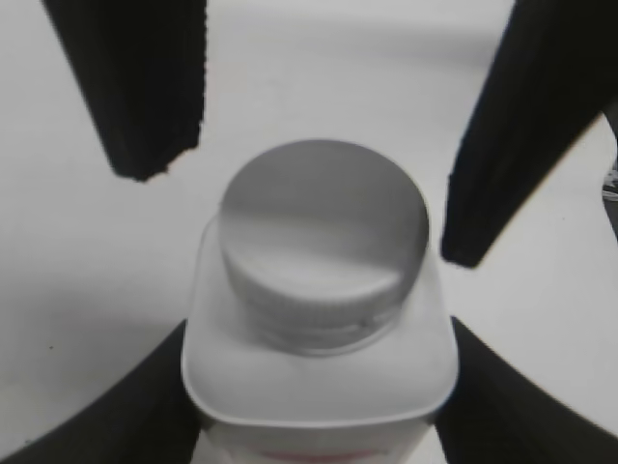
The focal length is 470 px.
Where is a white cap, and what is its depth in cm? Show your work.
Position in the image: (324, 222)
Edge pixels: (323, 140), (323, 353)
Apparent size = 353 - 140 = 213 px
Actual size ~ 4.0 cm
Distance = focal length * actual size / apparent size = 470 * 4.0 / 213 = 8.8 cm
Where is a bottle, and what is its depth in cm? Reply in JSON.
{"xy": [321, 350], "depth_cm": 8.3}
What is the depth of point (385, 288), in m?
0.08
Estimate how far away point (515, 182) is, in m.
0.07
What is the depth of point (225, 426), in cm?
8.6
